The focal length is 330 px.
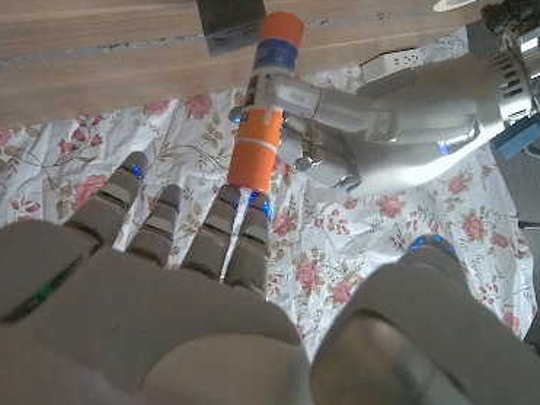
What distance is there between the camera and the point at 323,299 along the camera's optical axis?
721 millimetres

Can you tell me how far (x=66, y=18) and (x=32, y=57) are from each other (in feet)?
0.200

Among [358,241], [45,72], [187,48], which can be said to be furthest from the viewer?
[358,241]

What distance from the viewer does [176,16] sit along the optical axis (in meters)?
0.268

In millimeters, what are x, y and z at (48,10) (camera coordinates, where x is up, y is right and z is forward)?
(124, -155, 204)

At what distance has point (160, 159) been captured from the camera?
625 mm

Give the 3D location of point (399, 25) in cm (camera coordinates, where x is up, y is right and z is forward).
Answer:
(22.9, 17.6, 48.2)

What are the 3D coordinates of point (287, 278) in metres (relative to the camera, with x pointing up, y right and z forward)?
(-0.145, 0.030, 0.688)

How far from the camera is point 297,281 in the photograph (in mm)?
698

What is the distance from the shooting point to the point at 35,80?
0.284 m

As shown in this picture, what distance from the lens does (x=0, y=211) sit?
0.492m

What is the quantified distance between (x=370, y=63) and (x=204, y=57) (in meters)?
0.367

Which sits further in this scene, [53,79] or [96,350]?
[53,79]

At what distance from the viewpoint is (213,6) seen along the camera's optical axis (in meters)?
0.222

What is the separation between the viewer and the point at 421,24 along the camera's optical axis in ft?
1.665

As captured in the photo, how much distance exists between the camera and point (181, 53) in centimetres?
33.5

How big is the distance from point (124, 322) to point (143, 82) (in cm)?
37.3

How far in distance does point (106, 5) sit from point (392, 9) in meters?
0.337

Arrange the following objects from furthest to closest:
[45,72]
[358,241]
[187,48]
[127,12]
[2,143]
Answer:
[358,241] > [2,143] > [187,48] > [45,72] > [127,12]

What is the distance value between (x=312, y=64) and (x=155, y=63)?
27.5cm

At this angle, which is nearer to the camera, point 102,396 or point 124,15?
point 102,396

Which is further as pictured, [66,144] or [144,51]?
[66,144]

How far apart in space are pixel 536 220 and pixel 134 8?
6.938 ft
